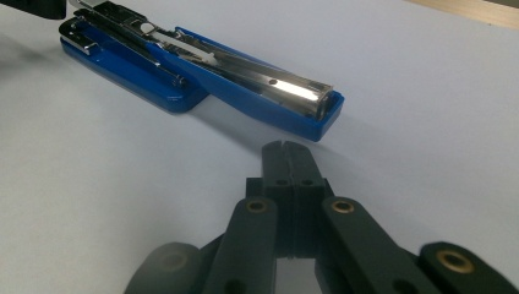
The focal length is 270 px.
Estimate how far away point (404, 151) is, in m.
0.145
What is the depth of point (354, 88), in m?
0.177
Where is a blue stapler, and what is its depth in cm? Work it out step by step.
Position in the image: (171, 65)
Endpoints: (183, 111), (211, 41)
Apparent size = sqrt((211 - 183)^2 + (111 - 41)^2) = 75 px
True size: about 4.4 cm
Depth = focal length * true size / apparent size = 270 * 4.4 / 75 = 15.8 cm
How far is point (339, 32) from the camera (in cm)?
21.7
